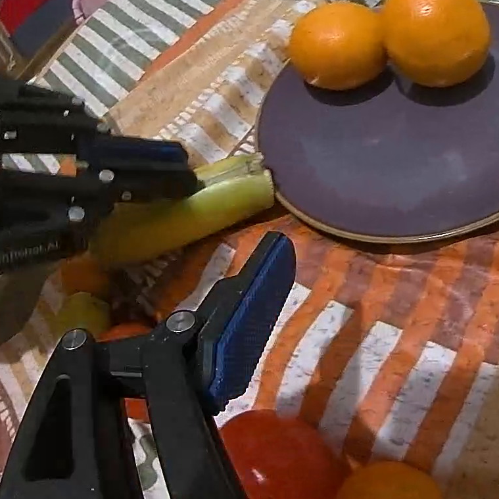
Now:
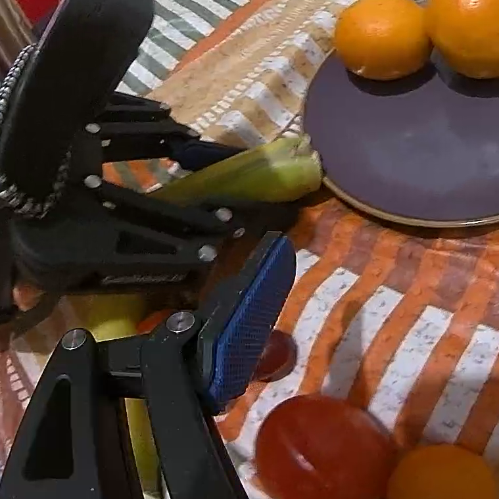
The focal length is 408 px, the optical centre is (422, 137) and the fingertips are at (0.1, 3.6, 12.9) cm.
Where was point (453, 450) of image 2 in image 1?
[401, 467]
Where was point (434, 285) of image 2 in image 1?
[384, 301]
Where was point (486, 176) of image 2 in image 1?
[440, 188]
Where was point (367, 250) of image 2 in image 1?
[318, 264]
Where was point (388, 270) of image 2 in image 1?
[339, 285]
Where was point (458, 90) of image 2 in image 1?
[415, 99]
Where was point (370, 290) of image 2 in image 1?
[321, 305]
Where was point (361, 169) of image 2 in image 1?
[314, 182]
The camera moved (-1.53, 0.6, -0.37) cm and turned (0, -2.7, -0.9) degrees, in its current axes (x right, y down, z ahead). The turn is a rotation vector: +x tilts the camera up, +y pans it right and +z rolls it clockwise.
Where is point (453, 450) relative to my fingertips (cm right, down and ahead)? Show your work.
Match in image 1: (401, 467)
Lens distortion: too large to triangulate
Estimated depth ≈ 11.0 cm
Right of the camera ≈ 1.1 cm
Down from the camera ≈ 10.8 cm
From the fingertips = (right, down, depth) - fingertips = (1.1, 10.8, 11.0) - (0.1, 3.6, 12.9) = (1.0, 7.2, -1.9) cm
Would the fingertips close on that exact spot? no
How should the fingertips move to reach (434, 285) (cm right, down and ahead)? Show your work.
Match in image 1: (384, 301)
Lens distortion: too large to triangulate
Estimated depth ≈ 17.1 cm
Right of the camera ≈ 0.5 cm
Down from the camera ≈ 6.5 cm
From the fingertips = (right, down, depth) - fingertips = (0.5, 6.5, 17.1) - (0.1, 3.6, 12.9) = (0.4, 2.9, 4.2) cm
Would the fingertips close on that exact spot? no
